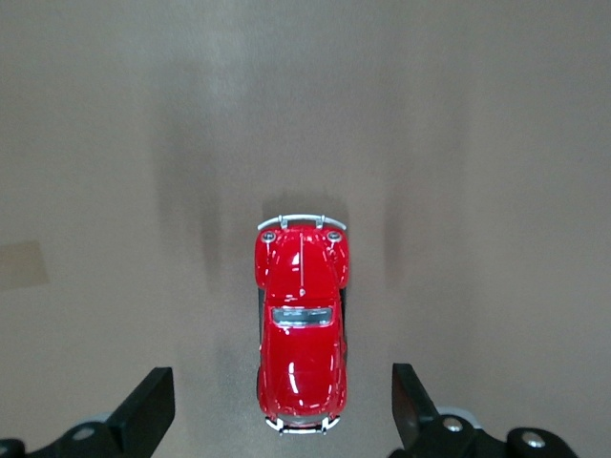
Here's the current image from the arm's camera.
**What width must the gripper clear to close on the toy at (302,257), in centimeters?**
It's about 3.8 cm across.

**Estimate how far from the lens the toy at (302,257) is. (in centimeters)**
Around 16.1 cm.

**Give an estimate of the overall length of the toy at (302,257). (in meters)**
I make the toy at (302,257) about 0.108 m.

